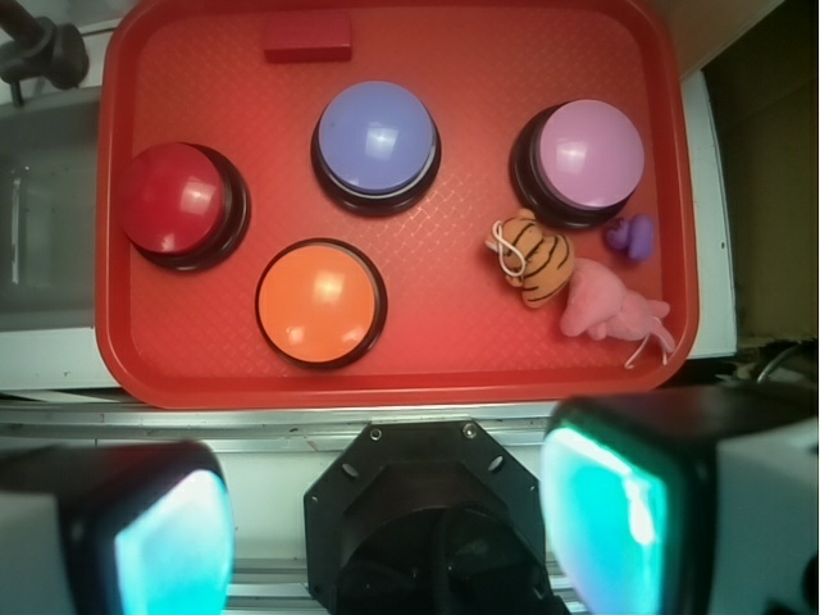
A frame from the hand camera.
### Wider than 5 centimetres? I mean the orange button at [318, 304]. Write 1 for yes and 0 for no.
1

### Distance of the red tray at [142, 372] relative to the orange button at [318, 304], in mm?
132 millimetres

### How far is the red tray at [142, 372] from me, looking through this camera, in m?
The camera is 0.275 metres from the red tray at [142, 372].

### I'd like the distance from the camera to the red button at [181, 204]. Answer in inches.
Roughly 10.1 inches from the viewpoint.

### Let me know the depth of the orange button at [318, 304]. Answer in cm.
Around 25.1 centimetres.

